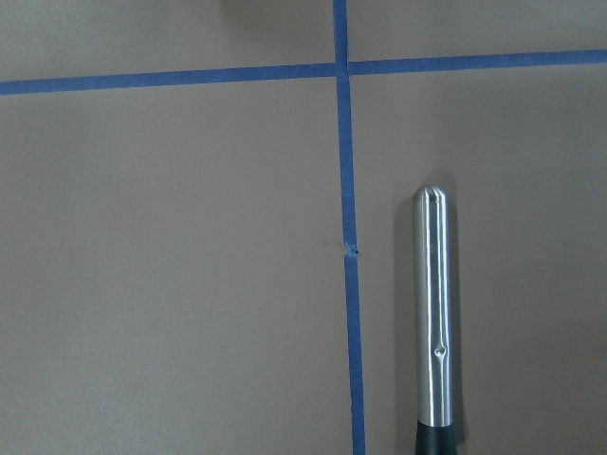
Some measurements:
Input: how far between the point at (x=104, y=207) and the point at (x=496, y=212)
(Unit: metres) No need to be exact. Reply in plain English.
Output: About 0.30 m.
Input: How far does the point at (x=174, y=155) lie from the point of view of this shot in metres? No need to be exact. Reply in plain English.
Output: It's 0.33 m away.
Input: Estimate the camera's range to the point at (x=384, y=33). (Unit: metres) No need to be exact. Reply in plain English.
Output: 0.33 m, roughly.
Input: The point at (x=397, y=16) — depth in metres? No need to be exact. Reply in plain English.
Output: 0.33 m.
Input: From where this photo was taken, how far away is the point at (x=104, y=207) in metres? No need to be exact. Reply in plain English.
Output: Maybe 0.34 m.
